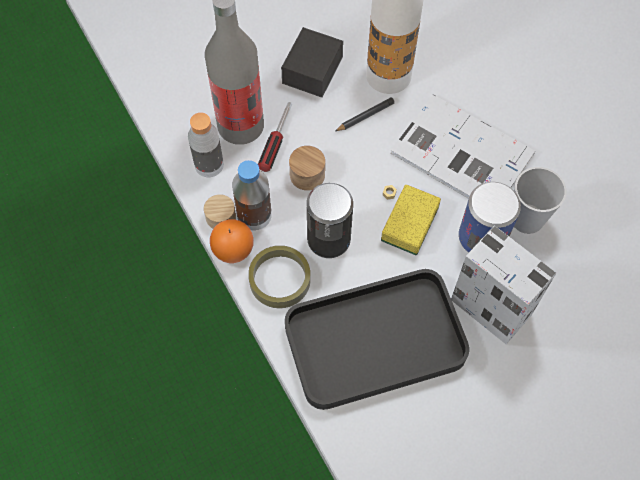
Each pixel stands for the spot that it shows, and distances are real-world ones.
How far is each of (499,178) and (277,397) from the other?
87.8 cm

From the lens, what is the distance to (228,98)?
134.4 cm

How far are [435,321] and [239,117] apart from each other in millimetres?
426

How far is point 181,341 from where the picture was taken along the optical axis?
213.0 cm

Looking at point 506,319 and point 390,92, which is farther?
point 390,92

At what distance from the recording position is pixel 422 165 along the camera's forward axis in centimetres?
143.1

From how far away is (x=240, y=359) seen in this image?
2.11m

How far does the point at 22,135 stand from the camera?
2.37 metres

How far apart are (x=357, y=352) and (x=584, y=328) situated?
0.33 metres

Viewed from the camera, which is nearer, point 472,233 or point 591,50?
point 472,233

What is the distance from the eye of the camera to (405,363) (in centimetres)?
129.8

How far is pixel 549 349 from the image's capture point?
1311 mm

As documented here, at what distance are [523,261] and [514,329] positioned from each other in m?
0.11

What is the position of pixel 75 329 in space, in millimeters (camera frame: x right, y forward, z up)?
(-574, 2142, -210)

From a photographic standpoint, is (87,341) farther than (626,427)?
Yes

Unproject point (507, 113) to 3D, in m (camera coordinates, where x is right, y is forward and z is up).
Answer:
(0.306, 1.486, 0.206)

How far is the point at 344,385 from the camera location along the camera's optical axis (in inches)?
50.52
